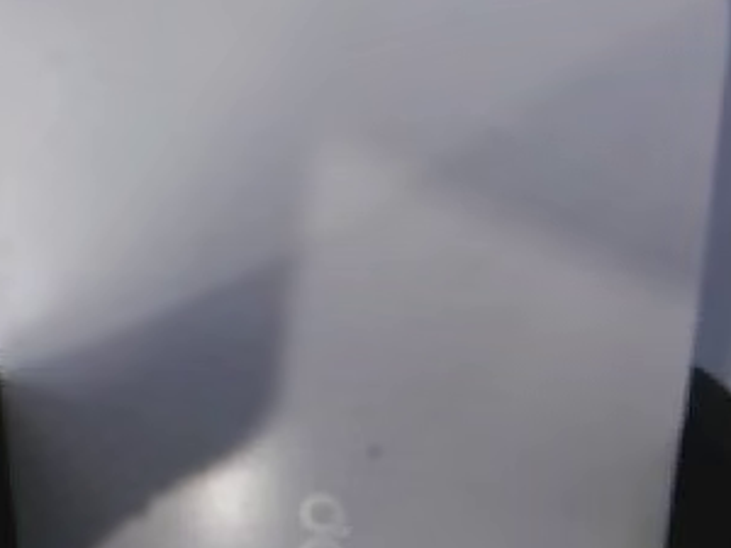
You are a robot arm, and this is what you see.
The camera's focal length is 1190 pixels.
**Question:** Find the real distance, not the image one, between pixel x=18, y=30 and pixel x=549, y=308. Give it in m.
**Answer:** 0.05 metres.

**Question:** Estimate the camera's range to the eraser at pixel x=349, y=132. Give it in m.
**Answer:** 0.10 metres.

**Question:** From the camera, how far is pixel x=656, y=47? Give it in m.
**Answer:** 0.09 metres.

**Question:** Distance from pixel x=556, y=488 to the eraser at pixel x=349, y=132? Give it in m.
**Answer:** 0.04 metres.

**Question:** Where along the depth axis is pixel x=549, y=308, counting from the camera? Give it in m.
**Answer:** 0.10 metres.

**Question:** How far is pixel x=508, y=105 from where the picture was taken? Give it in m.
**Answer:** 0.09 metres.

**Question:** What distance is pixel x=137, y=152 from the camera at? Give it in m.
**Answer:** 0.10 metres.

